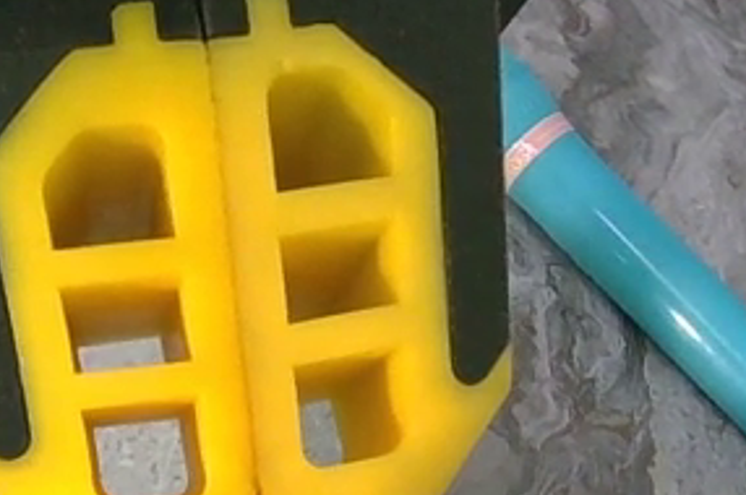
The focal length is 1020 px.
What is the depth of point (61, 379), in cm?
8.7
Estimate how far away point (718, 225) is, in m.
0.448
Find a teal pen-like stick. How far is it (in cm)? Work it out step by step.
Position in the image: (562, 186)
Opposite edges: (632, 319), (697, 259)
Apparent size = √((697 - 632)² + (319 - 259)²) = 88 px
Real size ≈ 3.2 cm
Distance from the camera = focal length × real size / apparent size = 1020 × 3.2 / 88 = 37.1 cm
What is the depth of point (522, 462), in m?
0.344
